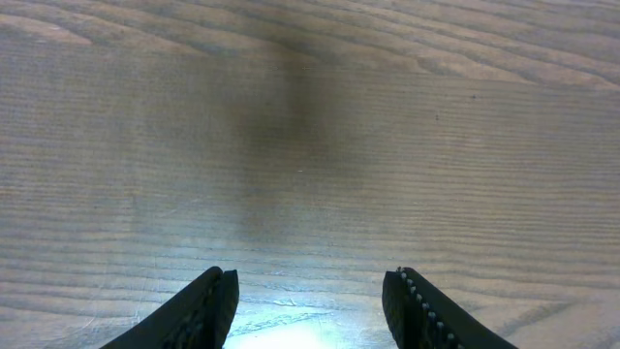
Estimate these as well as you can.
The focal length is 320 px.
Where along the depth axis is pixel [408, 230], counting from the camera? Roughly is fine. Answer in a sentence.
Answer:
Pixel [408, 230] appears at a camera distance of 9 inches.
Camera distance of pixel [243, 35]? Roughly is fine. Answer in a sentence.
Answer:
From the viewpoint of this photo, pixel [243, 35] is 9 inches away.
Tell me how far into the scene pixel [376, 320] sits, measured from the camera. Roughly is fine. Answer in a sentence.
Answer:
The range from the camera to pixel [376, 320] is 9 inches.
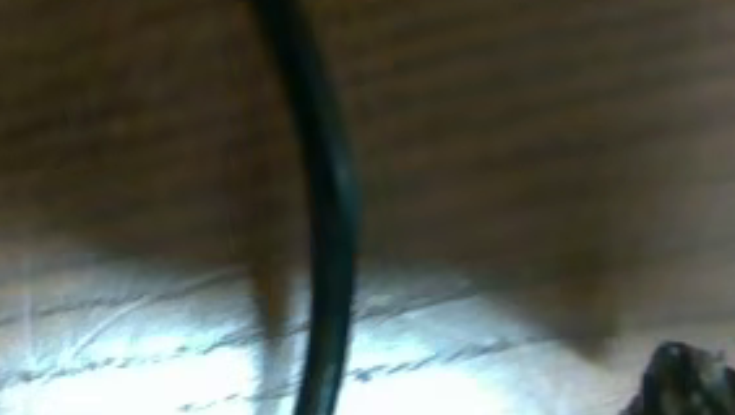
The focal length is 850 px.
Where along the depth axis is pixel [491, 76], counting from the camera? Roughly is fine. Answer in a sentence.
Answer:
Pixel [491, 76] appears at a camera distance of 4 inches.
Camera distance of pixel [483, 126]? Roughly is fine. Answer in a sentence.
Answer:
From the viewpoint of this photo, pixel [483, 126] is 4 inches away.
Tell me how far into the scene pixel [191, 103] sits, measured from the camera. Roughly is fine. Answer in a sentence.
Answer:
The range from the camera to pixel [191, 103] is 4 inches.
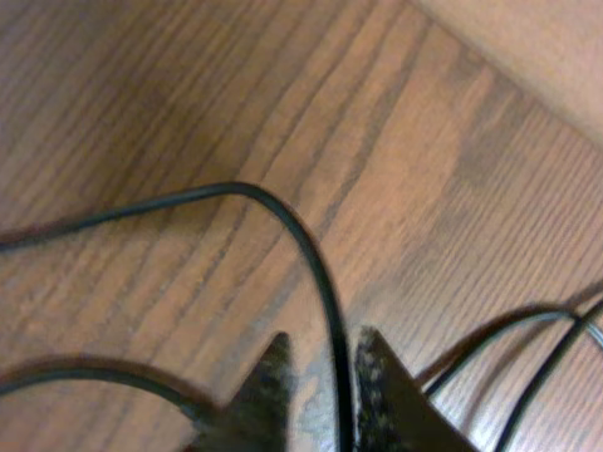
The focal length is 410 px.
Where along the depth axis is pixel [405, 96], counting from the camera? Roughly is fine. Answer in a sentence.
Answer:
Pixel [405, 96] appears at a camera distance of 7 inches.
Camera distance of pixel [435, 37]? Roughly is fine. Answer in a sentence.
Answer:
From the viewpoint of this photo, pixel [435, 37] is 7 inches away.
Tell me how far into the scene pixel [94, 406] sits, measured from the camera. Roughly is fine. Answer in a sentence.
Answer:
The range from the camera to pixel [94, 406] is 6 inches.
